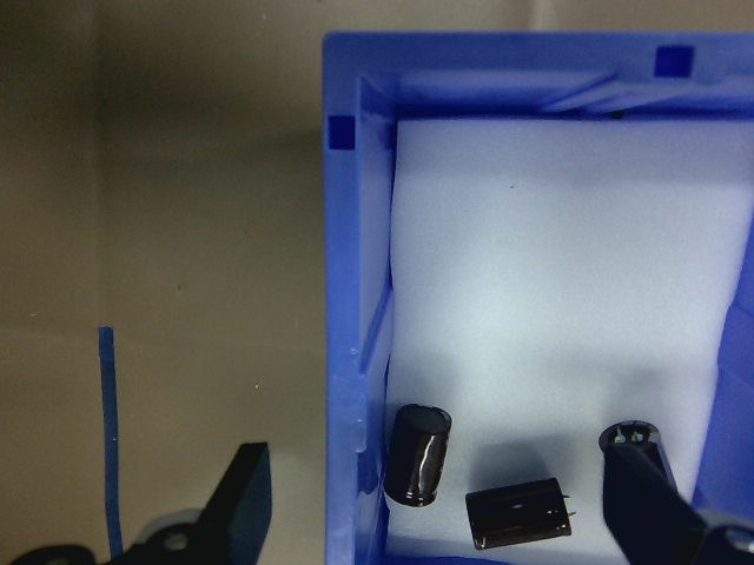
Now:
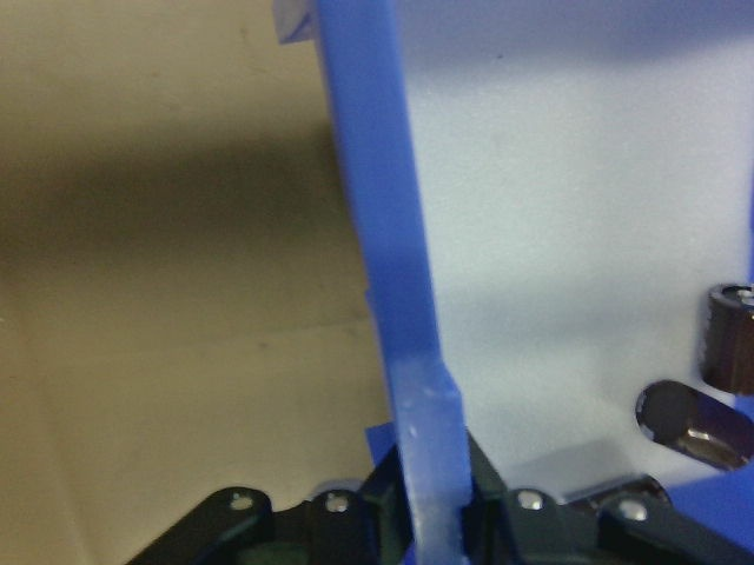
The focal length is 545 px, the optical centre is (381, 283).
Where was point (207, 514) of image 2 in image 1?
on the gripper
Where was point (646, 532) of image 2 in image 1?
on the gripper
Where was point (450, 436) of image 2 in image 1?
moved
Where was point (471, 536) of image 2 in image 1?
on the gripper
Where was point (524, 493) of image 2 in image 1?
on the gripper
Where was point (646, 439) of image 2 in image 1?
out of view
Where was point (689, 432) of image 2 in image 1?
out of view
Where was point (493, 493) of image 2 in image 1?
on the gripper
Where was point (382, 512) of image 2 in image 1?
on the gripper
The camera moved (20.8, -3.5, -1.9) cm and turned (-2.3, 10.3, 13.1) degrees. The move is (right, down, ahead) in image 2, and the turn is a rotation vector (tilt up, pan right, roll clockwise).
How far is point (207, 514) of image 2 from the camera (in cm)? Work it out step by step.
Match in image 1: it moves with the camera, so can't triangulate
Estimated depth: about 10.4 cm
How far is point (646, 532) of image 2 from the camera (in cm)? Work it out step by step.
Match in image 1: it moves with the camera, so can't triangulate
Estimated depth: about 9.9 cm
